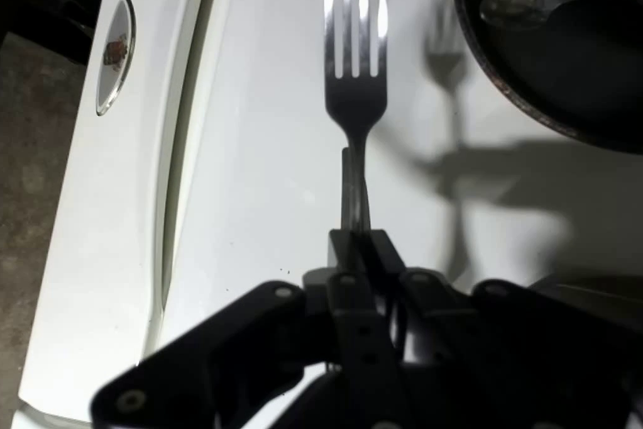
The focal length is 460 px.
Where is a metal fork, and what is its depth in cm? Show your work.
Pixel: (354, 85)
Edges: (325, 103), (386, 103)
Size in pixels = 386 - 325 = 61 px
Actual size ≈ 2.4 cm
Depth = focal length × actual size / size in pixels = 460 × 2.4 / 61 = 18.1 cm
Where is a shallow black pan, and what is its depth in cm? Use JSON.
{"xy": [583, 71], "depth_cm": 27.0}
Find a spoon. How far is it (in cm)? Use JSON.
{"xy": [518, 5], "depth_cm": 27.6}
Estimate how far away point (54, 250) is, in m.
0.370
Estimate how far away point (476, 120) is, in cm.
27.7
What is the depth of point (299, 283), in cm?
28.1
